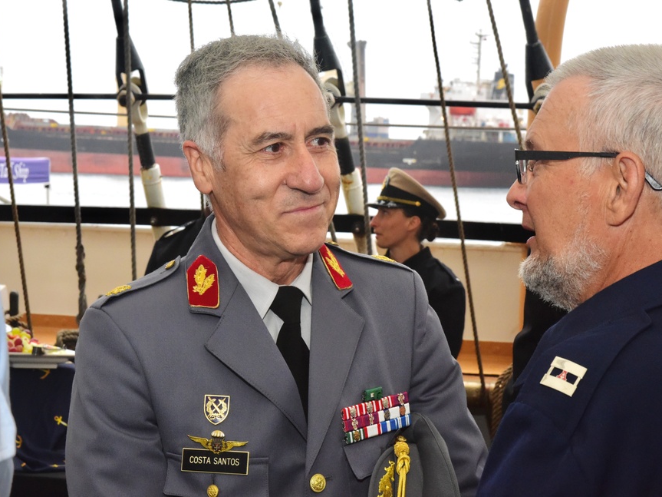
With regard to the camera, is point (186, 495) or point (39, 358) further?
point (39, 358)

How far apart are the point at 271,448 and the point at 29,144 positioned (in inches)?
330

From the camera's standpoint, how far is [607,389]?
0.76 metres

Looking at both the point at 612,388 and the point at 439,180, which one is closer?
the point at 612,388

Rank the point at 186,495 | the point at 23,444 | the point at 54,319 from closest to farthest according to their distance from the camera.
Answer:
the point at 186,495
the point at 23,444
the point at 54,319

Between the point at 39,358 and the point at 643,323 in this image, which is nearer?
the point at 643,323

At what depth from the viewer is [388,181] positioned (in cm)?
352

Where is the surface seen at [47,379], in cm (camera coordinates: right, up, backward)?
(-87, -40, -240)

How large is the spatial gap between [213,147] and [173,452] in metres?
0.43

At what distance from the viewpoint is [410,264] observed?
330 cm

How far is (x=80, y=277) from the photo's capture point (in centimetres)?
282

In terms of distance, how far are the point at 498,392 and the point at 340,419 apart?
6.24 feet

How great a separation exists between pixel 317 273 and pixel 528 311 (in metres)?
1.26

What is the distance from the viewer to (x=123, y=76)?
337cm

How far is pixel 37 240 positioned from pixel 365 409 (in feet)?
18.4

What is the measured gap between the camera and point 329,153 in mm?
1157

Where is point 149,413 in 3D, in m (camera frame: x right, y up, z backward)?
(-0.24, -0.22, -1.05)

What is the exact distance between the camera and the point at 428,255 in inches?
131

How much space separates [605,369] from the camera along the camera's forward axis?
0.77 metres

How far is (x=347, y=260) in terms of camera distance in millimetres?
1307

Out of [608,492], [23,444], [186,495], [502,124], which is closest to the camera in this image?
[608,492]

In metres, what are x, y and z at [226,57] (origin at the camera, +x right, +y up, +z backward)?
(-0.15, 0.27, -1.12)

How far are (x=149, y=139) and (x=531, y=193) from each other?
9.79ft
